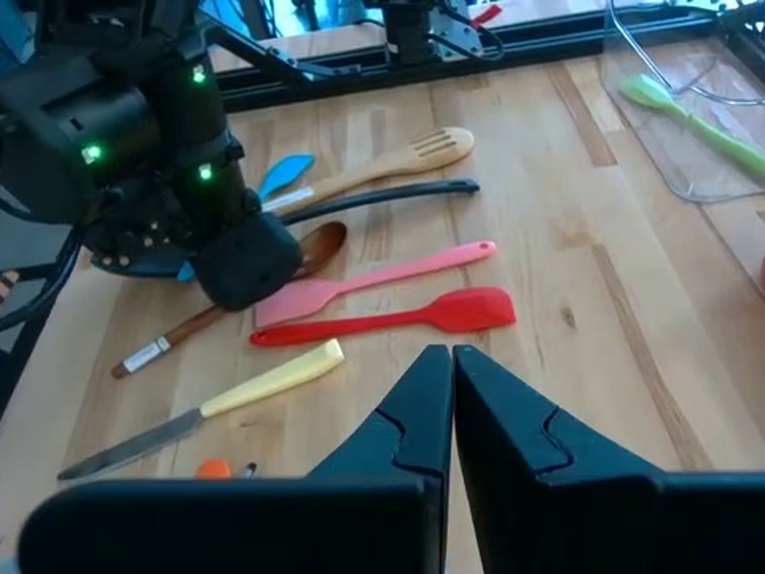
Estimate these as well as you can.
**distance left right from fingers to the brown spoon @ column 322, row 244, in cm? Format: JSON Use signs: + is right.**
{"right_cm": -8.9}

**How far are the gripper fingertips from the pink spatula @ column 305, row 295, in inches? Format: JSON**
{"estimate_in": 13.3}

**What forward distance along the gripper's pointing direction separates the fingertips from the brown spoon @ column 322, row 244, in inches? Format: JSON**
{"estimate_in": 13.8}

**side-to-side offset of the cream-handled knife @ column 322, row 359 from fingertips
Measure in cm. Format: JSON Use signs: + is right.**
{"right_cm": -7.6}

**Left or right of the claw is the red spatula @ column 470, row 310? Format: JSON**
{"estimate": "right"}

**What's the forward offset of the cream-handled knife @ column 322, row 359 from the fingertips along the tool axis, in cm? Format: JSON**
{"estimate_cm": 24.4}

